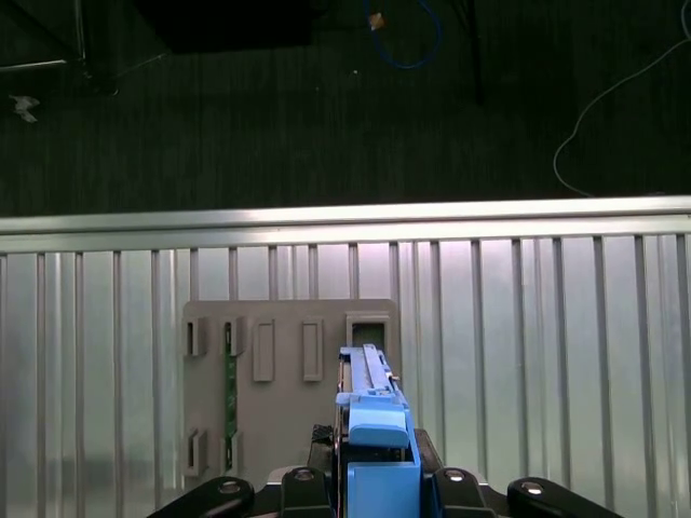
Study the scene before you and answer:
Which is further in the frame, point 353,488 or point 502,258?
point 502,258

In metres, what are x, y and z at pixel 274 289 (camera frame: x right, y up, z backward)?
(-0.070, -0.025, -0.420)

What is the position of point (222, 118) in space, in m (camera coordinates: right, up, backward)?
(-0.358, 0.425, -1.237)

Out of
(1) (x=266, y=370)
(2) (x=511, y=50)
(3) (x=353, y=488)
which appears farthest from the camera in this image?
(2) (x=511, y=50)

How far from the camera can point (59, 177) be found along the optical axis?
1.250 meters

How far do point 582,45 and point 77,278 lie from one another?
1415 mm

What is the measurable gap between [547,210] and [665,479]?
280 millimetres

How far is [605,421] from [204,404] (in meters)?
0.388

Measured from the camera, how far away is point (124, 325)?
0.424m

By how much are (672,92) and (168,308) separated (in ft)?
4.846

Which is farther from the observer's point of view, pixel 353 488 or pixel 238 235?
pixel 238 235

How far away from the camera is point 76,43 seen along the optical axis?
122.8cm

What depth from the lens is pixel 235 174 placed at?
123.1 cm

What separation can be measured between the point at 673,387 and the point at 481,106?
1002 millimetres

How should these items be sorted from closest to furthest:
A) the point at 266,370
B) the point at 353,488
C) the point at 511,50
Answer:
the point at 353,488, the point at 266,370, the point at 511,50

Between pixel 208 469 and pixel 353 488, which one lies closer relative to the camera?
pixel 353 488

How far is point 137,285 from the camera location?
42.5cm

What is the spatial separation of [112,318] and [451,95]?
1.108 m

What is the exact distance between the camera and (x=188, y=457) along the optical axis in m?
0.389

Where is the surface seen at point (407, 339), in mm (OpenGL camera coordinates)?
(60, -73, -416)

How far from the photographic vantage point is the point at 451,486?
0.104 meters

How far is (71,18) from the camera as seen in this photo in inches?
49.20

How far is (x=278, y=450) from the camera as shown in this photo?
0.408 meters
